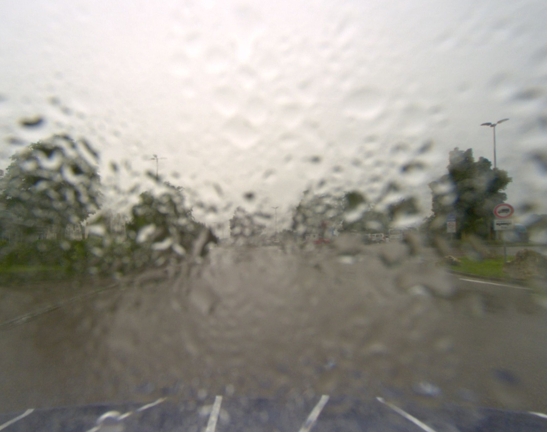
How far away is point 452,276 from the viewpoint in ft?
39.6

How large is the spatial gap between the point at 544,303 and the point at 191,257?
814 inches

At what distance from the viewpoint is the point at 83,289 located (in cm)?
944

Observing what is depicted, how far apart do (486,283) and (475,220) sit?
65.9 feet

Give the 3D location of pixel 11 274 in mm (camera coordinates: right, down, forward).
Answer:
(-9162, 1990, 9397)

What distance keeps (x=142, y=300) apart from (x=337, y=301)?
16.4 ft

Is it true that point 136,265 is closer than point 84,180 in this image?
Yes

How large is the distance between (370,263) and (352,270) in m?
2.80

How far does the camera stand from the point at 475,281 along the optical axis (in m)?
11.1

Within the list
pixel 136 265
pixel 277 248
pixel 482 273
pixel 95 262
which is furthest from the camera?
pixel 277 248

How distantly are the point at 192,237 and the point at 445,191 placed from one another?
69.7 feet

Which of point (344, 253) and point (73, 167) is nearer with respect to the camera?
point (73, 167)

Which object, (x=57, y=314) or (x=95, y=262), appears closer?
(x=57, y=314)

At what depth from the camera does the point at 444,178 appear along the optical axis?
29.1 m

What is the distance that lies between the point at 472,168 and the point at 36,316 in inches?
1188

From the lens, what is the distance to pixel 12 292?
867 centimetres

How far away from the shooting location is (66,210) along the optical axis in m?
15.3

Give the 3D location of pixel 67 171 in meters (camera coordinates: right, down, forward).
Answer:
(-10.98, -2.36, 15.18)

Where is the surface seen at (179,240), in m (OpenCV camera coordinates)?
(-6.96, 1.76, 21.75)

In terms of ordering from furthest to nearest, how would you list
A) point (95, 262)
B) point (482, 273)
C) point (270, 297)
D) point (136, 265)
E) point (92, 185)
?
point (92, 185) → point (136, 265) → point (482, 273) → point (95, 262) → point (270, 297)

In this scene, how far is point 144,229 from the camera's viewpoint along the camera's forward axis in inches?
1264

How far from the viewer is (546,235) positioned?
2943 inches

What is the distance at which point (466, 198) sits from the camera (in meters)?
27.2
